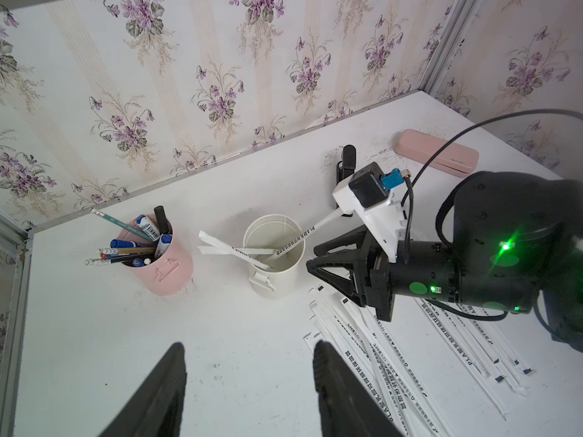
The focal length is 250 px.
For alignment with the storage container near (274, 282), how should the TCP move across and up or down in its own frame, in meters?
Right: 0.029 meters; down: 0.163 meters.
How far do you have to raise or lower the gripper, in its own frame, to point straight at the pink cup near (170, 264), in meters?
Down: 0.152 meters.
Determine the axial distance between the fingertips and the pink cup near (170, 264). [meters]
Around 0.251 meters.
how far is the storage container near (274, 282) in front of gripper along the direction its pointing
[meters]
Around 0.224 meters.
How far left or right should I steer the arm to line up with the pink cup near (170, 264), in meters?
Left: 0.134 meters.
